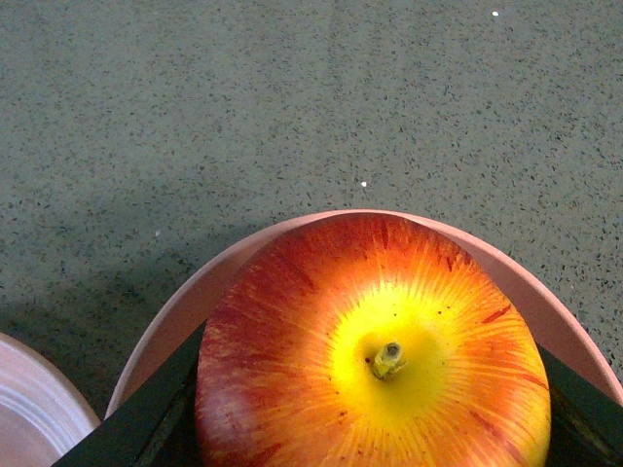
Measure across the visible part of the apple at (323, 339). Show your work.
True span ≈ 6.1 cm
Edge pixels: (202, 339), (532, 339)
Span in pixels = 532 - 202 = 330 px
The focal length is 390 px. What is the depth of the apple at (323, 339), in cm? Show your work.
Depth = focal length · true span / span in pixels = 390 · 6.1 / 330 = 7.2 cm
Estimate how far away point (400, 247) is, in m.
0.076
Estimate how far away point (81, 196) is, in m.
0.192
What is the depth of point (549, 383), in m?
0.073
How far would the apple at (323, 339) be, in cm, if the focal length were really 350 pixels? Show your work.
Depth = focal length · true span / span in pixels = 350 · 6.1 / 330 = 6.5 cm
